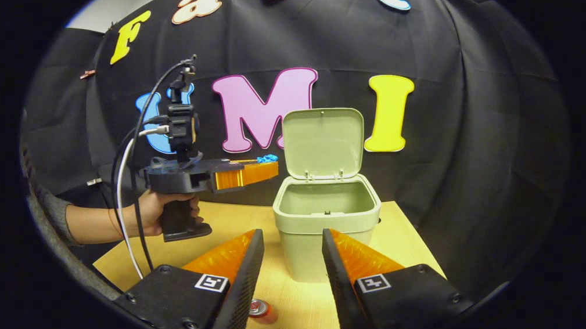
1. How far back from the lens is the lid near 323,131?
1) 43.0 cm
2) 194.2 cm
3) 20.2 cm
4) 91.4 cm
1)
2. Grasp planning: width of the lid near 323,131?
1) 28.7 cm
2) 12.8 cm
3) 19.1 cm
3)
3. Distance between the lid near 323,131 and the pale green bin near 325,198 please
1) 21.2 cm
2) 13.9 cm
1)
4. What distance is the pale green bin from the camera at?
1) 50.1 cm
2) 71.6 cm
3) 35.1 cm
1)
